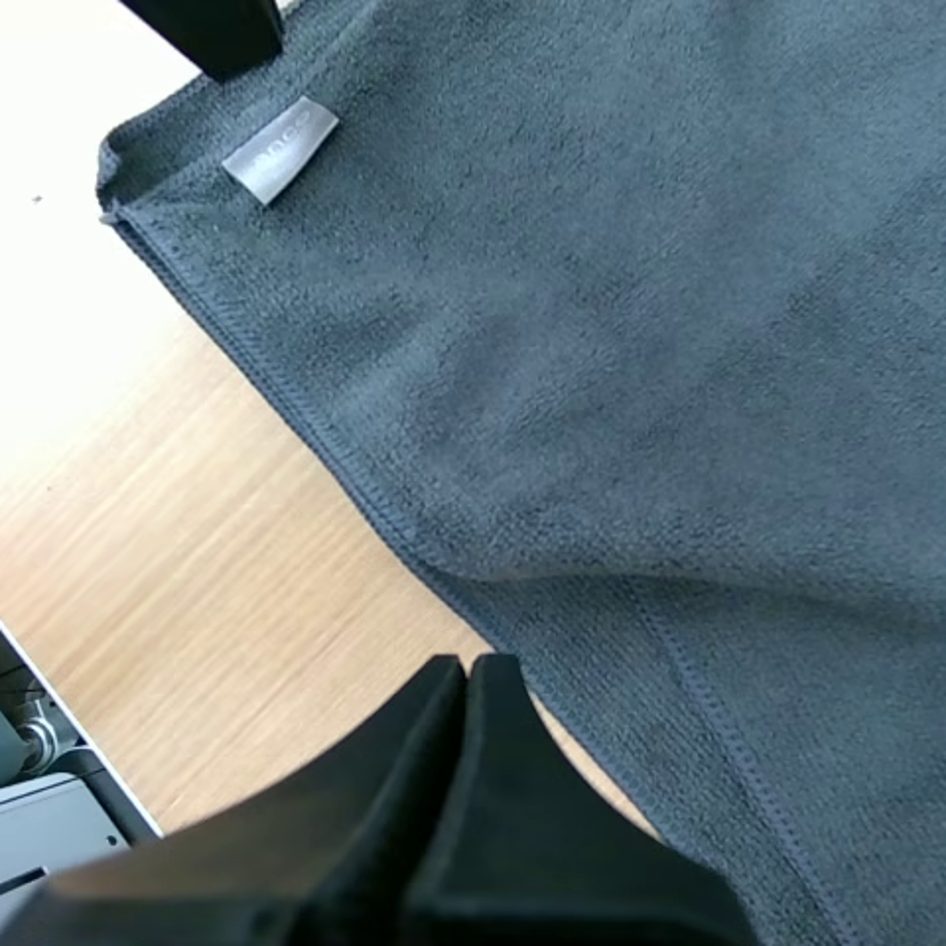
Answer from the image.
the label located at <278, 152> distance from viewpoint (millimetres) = 222
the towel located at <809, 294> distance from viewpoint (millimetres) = 205
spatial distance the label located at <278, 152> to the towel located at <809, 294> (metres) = 0.16
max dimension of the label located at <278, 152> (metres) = 0.03
